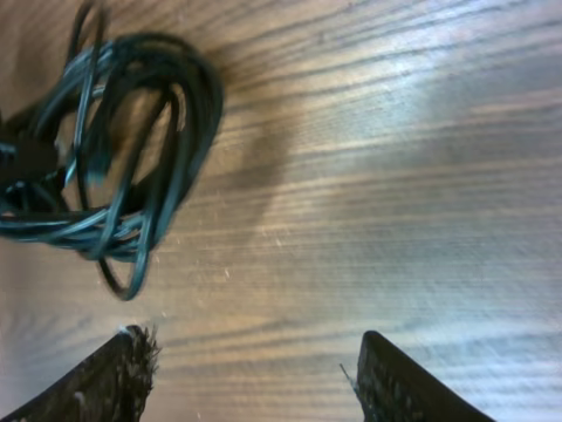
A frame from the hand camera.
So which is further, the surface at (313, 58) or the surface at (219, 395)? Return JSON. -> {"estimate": "surface at (219, 395)"}
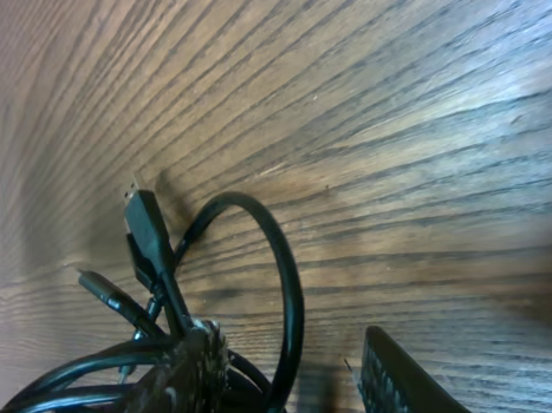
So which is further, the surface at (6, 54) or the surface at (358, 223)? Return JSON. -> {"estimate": "surface at (6, 54)"}
